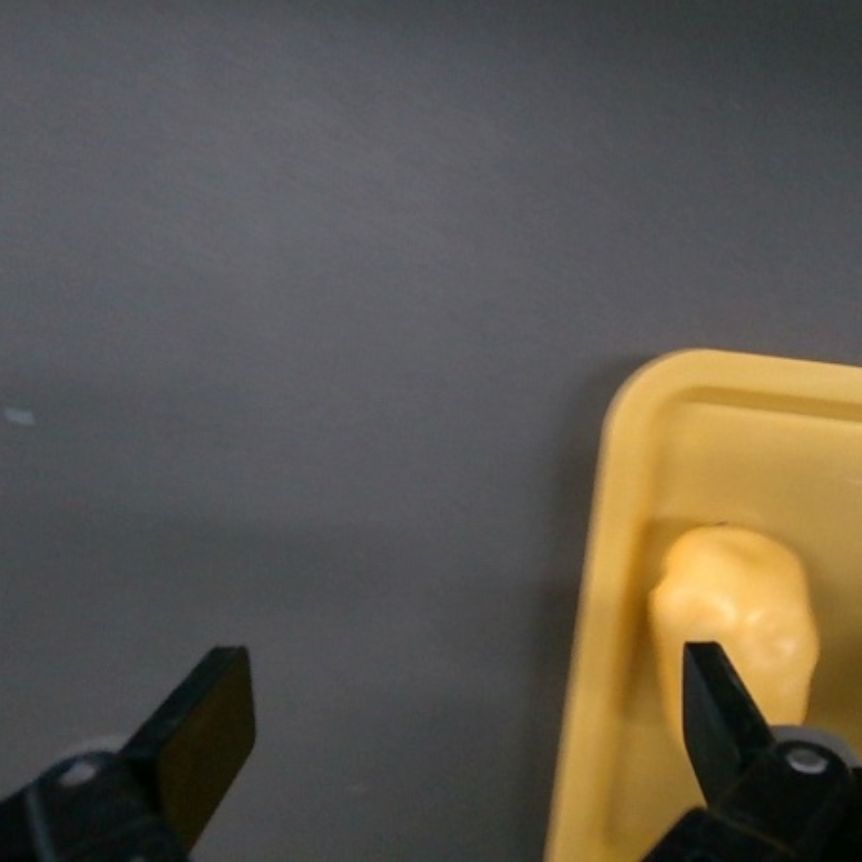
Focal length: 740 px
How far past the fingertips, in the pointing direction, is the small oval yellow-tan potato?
roughly 120 millimetres
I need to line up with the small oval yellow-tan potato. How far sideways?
right: 94 millimetres
